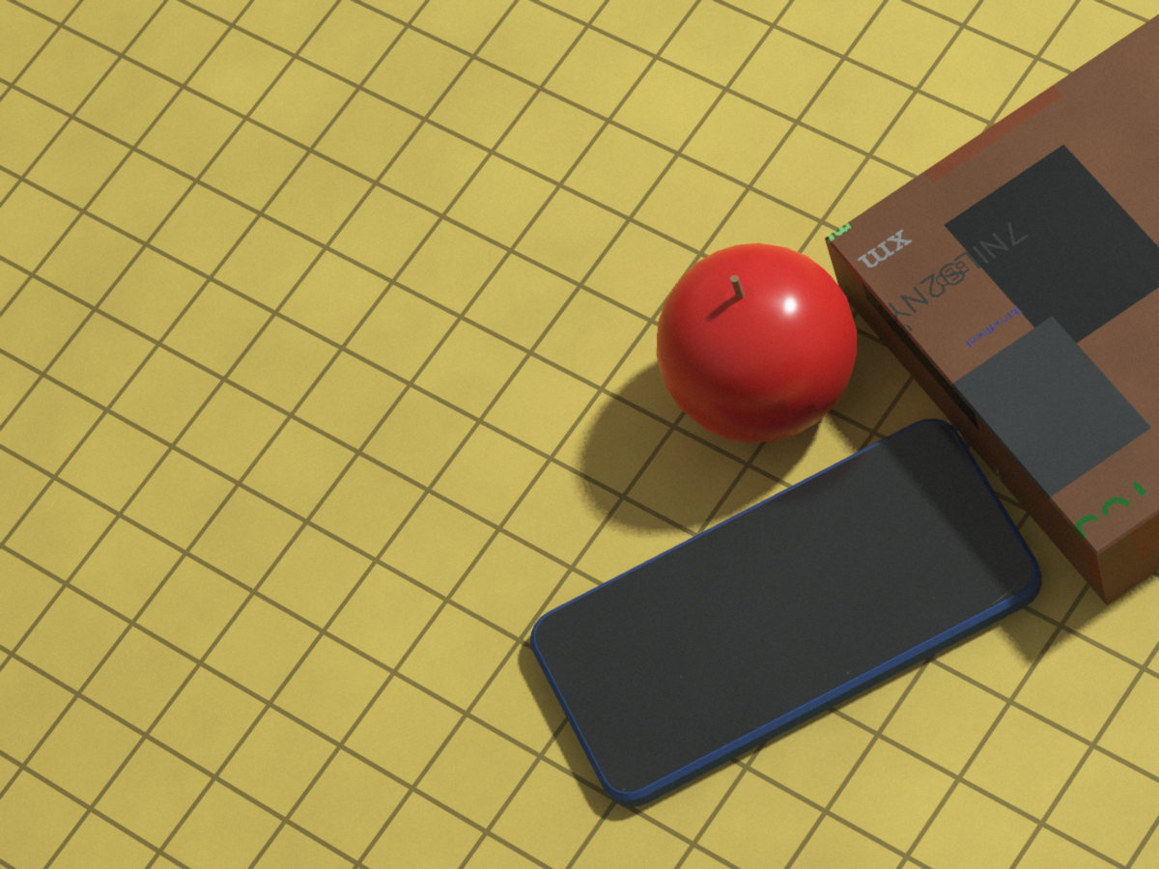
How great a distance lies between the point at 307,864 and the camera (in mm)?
1116

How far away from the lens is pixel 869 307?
1.147 meters

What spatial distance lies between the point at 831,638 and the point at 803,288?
107mm

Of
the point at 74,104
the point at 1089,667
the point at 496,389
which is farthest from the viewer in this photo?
the point at 74,104

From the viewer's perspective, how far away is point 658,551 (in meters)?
1.143

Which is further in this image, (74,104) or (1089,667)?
(74,104)

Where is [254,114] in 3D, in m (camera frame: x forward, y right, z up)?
(1.258, -0.111, 0.110)

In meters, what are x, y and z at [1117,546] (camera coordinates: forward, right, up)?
(1.075, 0.157, -0.033)

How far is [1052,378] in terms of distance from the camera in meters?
1.103

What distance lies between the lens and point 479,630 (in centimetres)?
114.2

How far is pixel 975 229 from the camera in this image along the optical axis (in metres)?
1.134

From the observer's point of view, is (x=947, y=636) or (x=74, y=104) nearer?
(x=947, y=636)

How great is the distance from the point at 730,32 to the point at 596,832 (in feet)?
0.951

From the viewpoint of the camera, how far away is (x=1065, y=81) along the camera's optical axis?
1.153m

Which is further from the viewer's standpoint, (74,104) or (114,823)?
(74,104)

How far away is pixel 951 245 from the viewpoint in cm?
113.3

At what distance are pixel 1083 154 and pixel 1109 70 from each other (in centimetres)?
3.2

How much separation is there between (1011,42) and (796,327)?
0.513 feet

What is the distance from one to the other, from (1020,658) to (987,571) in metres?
0.028

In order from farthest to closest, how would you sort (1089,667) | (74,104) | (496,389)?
(74,104) > (496,389) > (1089,667)

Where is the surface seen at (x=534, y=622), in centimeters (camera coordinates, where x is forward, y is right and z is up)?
(114.0, -1.4, -5.8)

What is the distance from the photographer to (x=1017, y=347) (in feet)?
3.644

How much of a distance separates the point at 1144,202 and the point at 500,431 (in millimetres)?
216
